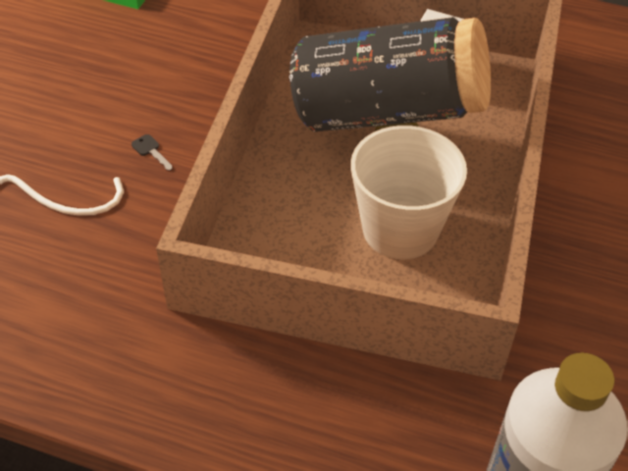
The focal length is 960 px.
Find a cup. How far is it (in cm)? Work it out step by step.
Position in the image: (405, 181)
Opposite edges: (371, 247), (426, 130)
Apparent size = sqrt((426 - 371)^2 + (247 - 130)^2) = 129 px
Physical size: about 10.4 cm
Depth = focal length * physical size / apparent size = 960 * 10.4 / 129 = 77.4 cm
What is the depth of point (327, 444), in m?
0.67
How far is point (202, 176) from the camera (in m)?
0.73
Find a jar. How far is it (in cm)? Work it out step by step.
Position in the image: (392, 75)
Opposite edges: (290, 84), (488, 64)
Apparent size = sqrt((488 - 290)^2 + (84 - 64)^2) = 199 px
Physical size: about 16.2 cm
Depth = focal length * physical size / apparent size = 960 * 16.2 / 199 = 78.2 cm
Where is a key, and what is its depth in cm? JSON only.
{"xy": [150, 148], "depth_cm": 85.3}
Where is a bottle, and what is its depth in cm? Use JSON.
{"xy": [562, 420], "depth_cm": 53.9}
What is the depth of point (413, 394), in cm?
70.0
